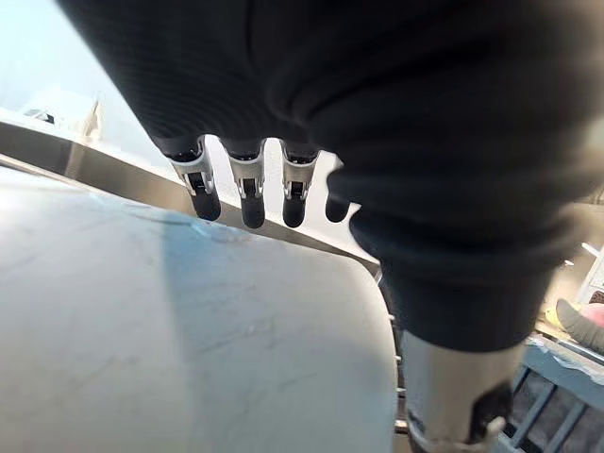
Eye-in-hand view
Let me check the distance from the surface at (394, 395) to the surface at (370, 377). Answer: Just about 1.2 cm.
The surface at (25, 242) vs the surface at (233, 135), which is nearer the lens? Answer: The surface at (25, 242), I think.
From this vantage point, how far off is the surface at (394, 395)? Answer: The camera is 8.4 cm from the surface at (394, 395).
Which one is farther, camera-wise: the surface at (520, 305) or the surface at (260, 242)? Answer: The surface at (260, 242), it's more distant.
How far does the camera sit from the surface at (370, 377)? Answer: The surface at (370, 377) sits about 8.0 cm away.
